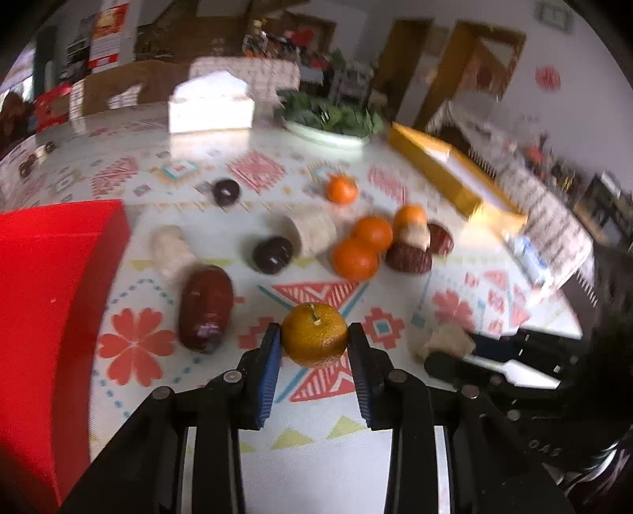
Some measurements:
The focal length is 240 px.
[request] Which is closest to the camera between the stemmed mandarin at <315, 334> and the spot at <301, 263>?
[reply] the stemmed mandarin at <315, 334>
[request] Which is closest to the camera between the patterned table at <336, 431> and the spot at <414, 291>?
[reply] the patterned table at <336, 431>
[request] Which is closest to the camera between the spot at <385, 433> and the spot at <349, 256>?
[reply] the spot at <385, 433>
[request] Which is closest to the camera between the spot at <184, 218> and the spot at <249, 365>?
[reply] the spot at <249, 365>
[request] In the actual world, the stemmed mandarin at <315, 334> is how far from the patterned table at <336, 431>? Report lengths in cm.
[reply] around 5.8 cm
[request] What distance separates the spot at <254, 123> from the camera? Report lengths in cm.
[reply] around 37.8 cm
